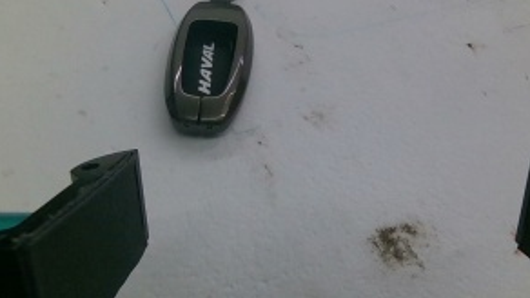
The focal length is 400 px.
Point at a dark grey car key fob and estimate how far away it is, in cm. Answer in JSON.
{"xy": [211, 55], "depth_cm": 19.9}
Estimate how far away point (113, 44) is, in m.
0.216
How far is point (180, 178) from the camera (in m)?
0.171
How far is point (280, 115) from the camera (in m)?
0.199
